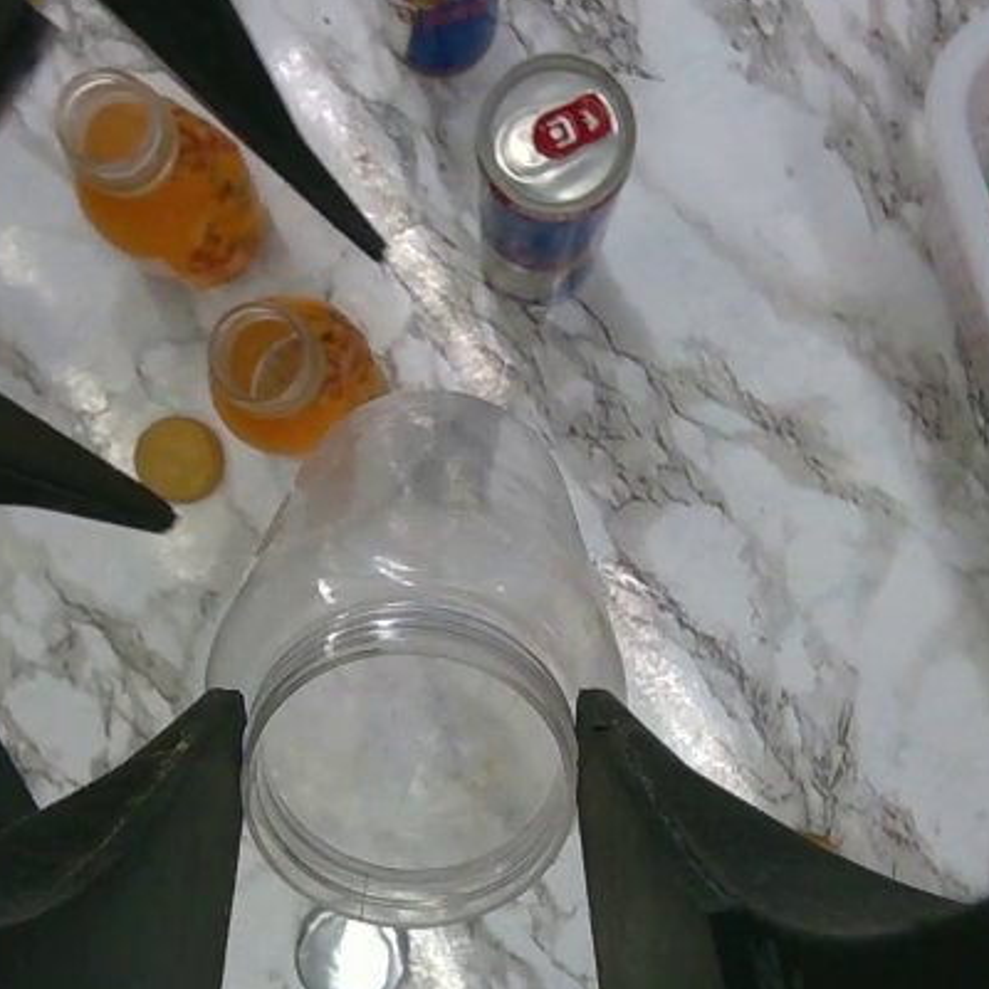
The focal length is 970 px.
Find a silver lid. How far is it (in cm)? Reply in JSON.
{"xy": [542, 90], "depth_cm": 31.1}
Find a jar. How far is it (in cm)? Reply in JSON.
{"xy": [164, 184], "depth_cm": 35.6}
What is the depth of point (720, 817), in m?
0.093
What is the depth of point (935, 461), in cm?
44.2
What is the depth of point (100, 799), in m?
0.100
